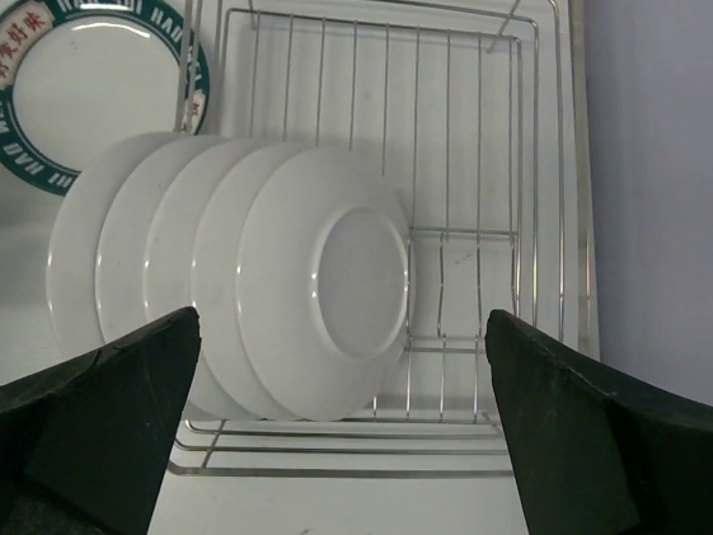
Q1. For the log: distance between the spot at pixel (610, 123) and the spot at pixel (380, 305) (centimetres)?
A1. 35.2 cm

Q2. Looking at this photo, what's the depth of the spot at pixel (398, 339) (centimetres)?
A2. 36.5 cm

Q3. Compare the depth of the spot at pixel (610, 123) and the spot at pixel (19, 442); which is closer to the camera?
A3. the spot at pixel (19, 442)

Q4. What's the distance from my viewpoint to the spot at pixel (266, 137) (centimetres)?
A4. 46.1 cm

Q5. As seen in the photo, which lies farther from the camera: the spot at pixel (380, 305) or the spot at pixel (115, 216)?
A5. the spot at pixel (380, 305)

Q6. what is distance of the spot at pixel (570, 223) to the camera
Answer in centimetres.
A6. 48.6 cm

